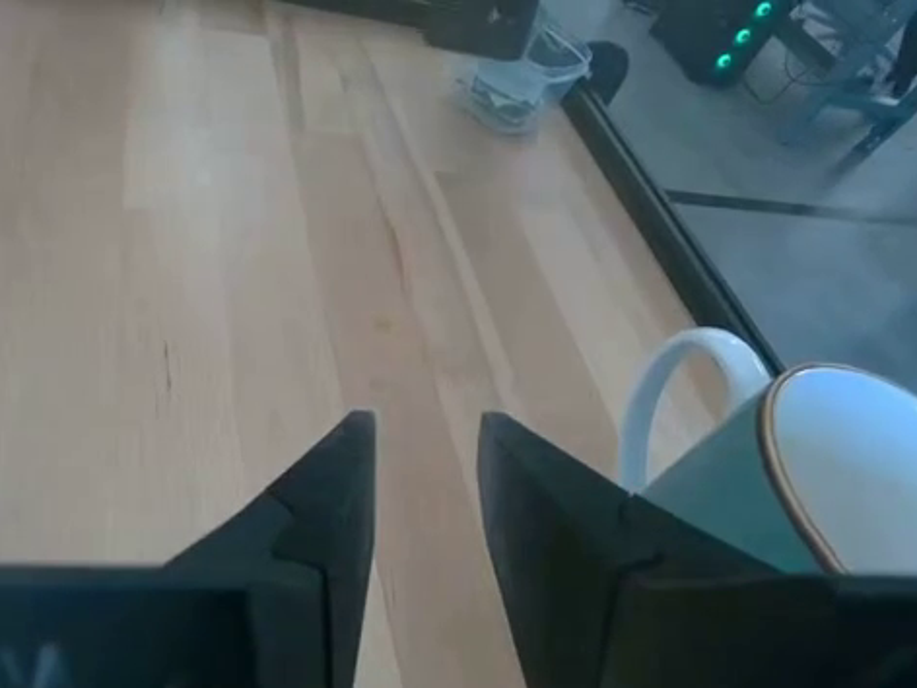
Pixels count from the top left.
What forward advance puts the fingertips level with the mug?
~5.2 cm
Relative to the gripper's current aim, how far over and up or down is the mug?
right by 11.9 cm, down by 3.7 cm
